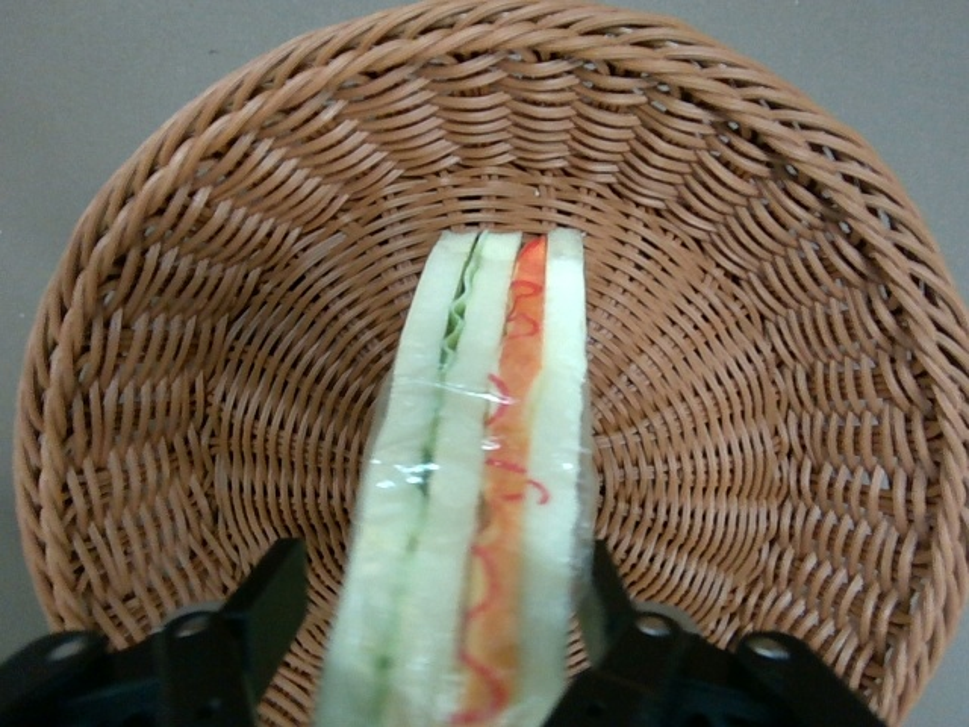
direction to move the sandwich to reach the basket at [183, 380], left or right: left
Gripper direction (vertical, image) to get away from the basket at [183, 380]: down.
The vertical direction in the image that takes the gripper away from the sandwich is down.
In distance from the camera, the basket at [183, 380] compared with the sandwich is farther.
